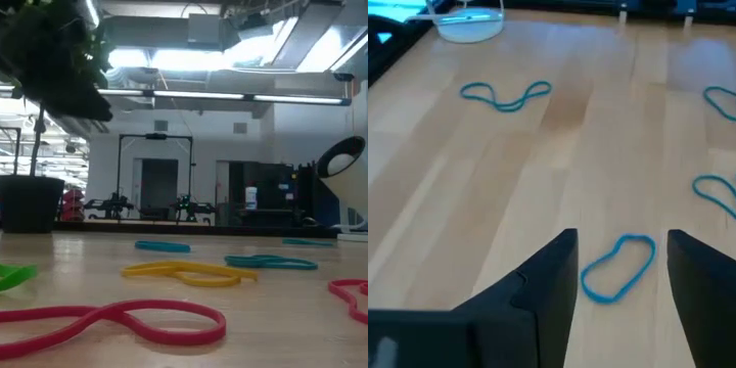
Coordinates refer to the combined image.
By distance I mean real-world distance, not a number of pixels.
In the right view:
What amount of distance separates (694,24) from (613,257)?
1.498ft

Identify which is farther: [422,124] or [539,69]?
[539,69]

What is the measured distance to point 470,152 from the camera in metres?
0.362

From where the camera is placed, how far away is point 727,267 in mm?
73

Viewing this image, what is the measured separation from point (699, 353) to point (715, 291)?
0.066ft

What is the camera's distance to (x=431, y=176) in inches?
13.49

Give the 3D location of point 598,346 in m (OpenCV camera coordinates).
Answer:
(0.032, 0.112, 0.224)

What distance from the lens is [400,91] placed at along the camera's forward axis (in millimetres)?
447

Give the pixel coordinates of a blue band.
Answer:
[617, 268]

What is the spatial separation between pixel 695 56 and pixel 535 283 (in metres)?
0.495

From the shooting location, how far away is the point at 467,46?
0.517 metres

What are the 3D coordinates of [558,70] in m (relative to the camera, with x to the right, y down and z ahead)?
(0.010, -0.156, 0.459)

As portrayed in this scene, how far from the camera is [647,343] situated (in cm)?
22.1

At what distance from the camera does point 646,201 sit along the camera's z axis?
30.2cm

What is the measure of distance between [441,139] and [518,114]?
0.298 feet

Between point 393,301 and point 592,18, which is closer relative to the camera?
point 393,301

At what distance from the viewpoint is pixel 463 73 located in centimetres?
46.7
